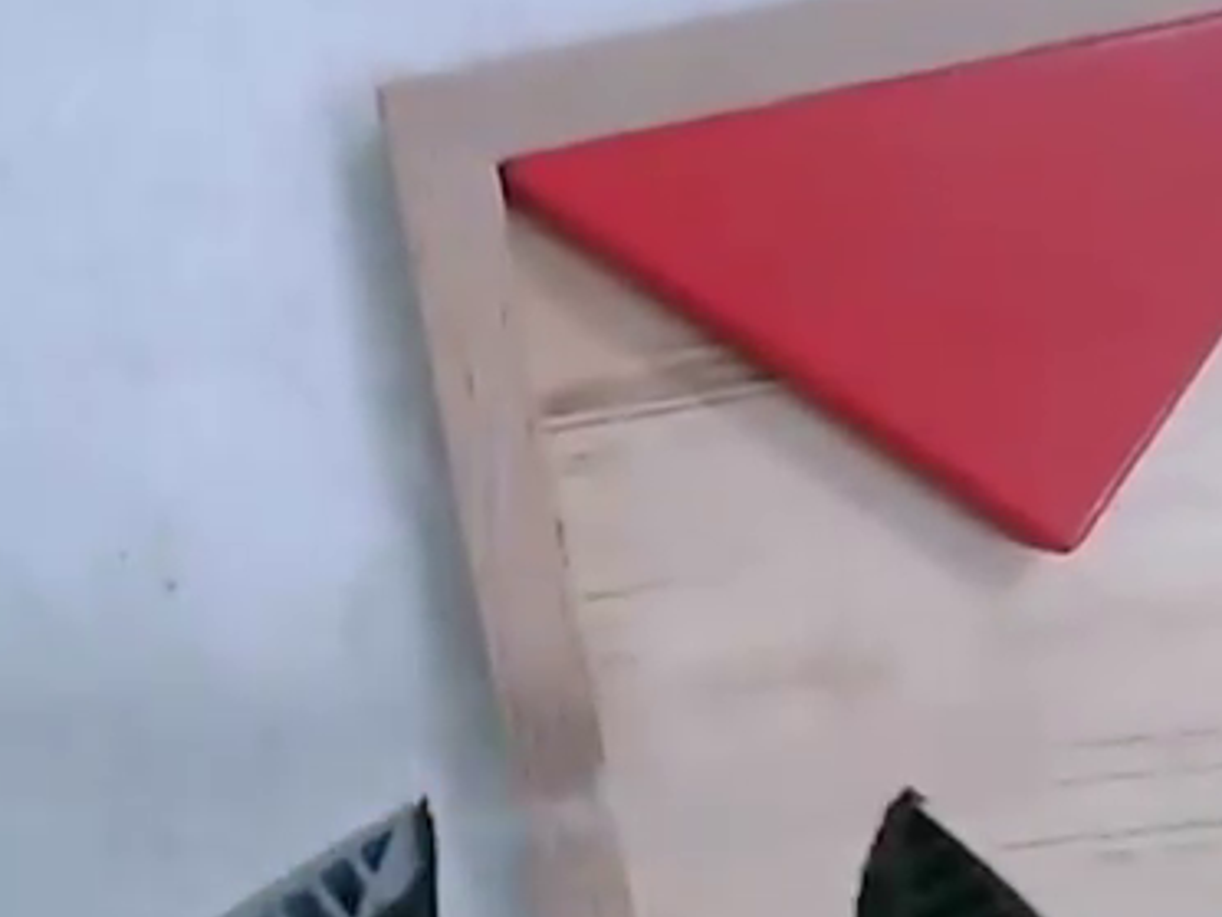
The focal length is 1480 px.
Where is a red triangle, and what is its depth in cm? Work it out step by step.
Pixel: (1010, 231)
Opposite edges: (980, 63), (1078, 542)
Apparent size = sqrt((1078 - 980)^2 + (542 - 63)^2) = 489 px
True size: about 4.8 cm
Depth = focal length * true size / apparent size = 1480 * 4.8 / 489 = 14.5 cm
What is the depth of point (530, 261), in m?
0.151
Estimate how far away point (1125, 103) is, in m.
0.145
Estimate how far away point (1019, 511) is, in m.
0.147
